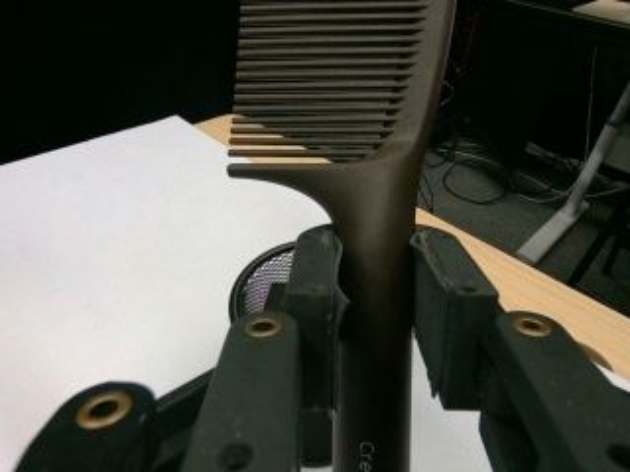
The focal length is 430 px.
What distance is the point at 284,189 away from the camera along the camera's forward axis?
18.26 inches

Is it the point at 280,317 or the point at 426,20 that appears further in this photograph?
the point at 426,20

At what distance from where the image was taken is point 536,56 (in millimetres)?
1383

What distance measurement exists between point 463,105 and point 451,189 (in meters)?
0.481

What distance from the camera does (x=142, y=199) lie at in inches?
17.23

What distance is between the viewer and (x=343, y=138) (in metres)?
0.101

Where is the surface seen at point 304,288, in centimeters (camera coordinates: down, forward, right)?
(0.9, 7.6, -0.2)

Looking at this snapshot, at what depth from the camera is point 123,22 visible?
879 mm

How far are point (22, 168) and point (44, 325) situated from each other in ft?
0.780

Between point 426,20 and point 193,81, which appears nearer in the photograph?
point 426,20

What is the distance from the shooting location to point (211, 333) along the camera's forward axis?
12.38 inches

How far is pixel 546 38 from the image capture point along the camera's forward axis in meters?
1.328

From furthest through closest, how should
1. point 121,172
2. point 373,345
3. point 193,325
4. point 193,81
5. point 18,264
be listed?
point 193,81 > point 121,172 > point 18,264 > point 193,325 > point 373,345

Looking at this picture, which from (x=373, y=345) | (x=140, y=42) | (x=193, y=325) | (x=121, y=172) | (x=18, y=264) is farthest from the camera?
(x=140, y=42)

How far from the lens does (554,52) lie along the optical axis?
130.3cm

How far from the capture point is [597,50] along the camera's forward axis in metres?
1.355

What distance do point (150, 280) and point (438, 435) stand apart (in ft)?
0.802

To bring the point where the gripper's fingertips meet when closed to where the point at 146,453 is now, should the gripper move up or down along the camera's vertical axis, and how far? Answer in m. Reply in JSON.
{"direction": "down", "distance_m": 0.023}

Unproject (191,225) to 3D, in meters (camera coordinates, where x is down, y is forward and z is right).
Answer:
(-0.010, 0.410, -0.115)

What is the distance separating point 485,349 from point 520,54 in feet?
5.565

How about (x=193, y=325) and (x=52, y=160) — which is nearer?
(x=193, y=325)

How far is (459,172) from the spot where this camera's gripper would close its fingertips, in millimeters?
1777

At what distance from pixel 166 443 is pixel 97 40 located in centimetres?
98.1

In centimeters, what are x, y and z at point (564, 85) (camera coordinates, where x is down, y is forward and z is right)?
(-56.2, 153.6, 92.8)

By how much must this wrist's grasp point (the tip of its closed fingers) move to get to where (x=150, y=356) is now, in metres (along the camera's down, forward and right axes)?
(0.076, 0.186, -0.127)

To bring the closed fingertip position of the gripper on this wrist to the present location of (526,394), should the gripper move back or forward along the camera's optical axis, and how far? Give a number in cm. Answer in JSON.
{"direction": "back", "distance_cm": 5.6}
